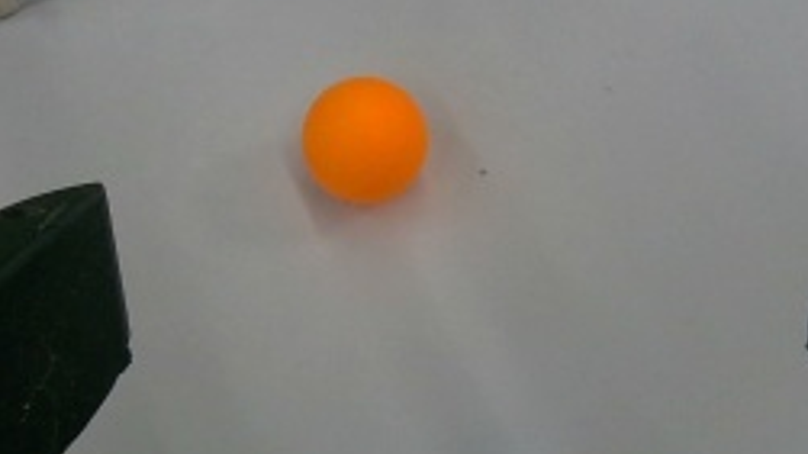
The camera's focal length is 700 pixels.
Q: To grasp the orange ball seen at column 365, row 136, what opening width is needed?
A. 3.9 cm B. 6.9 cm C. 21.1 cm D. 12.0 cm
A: A
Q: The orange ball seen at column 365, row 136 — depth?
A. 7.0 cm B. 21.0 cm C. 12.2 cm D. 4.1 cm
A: B
